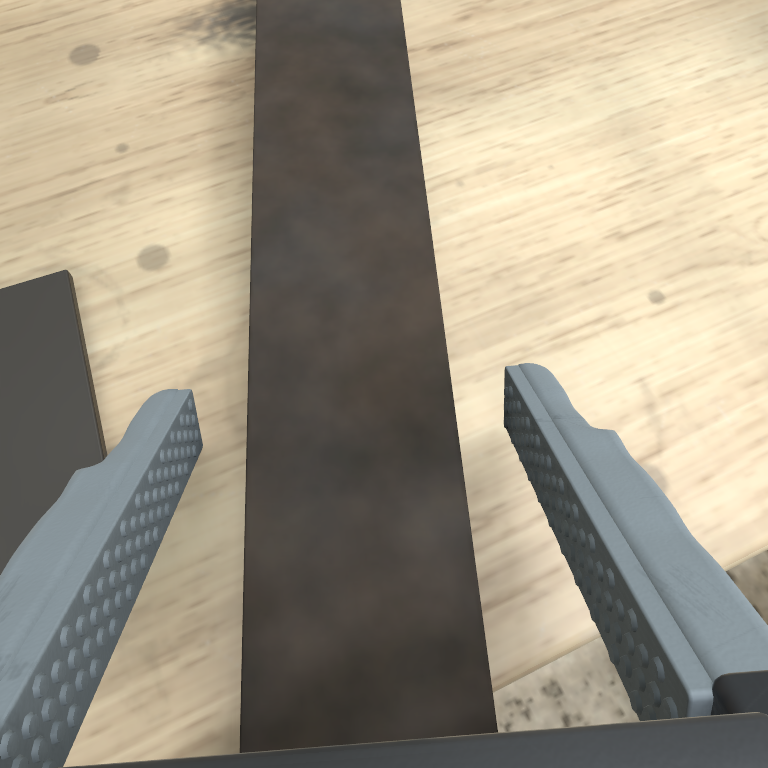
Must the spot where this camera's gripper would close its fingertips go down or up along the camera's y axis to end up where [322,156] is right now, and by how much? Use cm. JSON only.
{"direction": "up", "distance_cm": 7.3}

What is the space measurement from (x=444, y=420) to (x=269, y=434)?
0.136ft

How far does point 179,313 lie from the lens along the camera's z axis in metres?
0.230

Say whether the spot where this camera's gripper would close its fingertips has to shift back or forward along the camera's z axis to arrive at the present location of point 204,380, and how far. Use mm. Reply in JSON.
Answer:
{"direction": "forward", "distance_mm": 50}

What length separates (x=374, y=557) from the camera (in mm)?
142

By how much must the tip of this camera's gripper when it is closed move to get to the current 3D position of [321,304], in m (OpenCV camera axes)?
(-0.008, -0.026, 0.003)

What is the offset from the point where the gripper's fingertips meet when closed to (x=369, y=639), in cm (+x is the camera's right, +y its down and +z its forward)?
(0.5, 4.7, -3.4)

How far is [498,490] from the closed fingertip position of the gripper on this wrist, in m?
0.060

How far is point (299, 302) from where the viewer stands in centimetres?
17.1

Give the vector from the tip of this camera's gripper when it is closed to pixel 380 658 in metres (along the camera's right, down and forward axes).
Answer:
(0.008, 0.050, -0.035)

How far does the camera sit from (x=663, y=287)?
0.758 ft

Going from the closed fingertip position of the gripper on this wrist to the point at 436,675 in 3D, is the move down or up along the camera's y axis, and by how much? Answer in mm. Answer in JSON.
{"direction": "down", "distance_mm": 53}

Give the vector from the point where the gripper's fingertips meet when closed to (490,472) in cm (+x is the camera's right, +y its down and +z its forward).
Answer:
(4.1, 2.2, 3.4)

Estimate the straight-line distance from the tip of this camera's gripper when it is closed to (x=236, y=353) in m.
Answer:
0.070

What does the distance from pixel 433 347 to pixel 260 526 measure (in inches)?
2.37

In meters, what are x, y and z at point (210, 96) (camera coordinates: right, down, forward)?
(-0.074, -0.122, 0.279)

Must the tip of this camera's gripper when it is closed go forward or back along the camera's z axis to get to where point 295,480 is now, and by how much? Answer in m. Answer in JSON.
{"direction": "back", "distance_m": 0.018}

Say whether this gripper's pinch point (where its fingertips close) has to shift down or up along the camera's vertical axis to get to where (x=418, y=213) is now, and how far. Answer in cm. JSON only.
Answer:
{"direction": "up", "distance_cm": 5.4}

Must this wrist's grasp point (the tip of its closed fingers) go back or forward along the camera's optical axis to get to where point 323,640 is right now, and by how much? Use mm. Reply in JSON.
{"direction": "back", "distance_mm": 34}

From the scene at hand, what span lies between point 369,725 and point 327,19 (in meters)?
0.213
